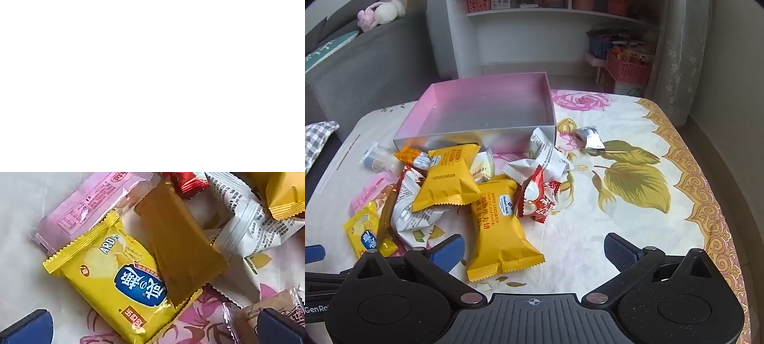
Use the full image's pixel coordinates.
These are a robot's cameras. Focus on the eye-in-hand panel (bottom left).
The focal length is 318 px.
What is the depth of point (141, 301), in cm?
19.4
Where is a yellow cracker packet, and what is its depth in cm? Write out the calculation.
Position in the image: (114, 280)
Edges: (78, 237), (170, 323)
Apparent size = sqrt((170 - 78)^2 + (323 - 237)^2) = 126 px
Physical size ≈ 8.5 cm
Distance from the camera = focal length * physical size / apparent size = 318 * 8.5 / 126 = 21.5 cm
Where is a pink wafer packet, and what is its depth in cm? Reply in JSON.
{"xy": [92, 198], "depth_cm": 23.5}
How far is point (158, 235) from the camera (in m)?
0.219
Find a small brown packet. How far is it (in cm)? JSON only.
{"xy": [246, 326], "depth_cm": 20.2}
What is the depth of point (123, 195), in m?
0.238
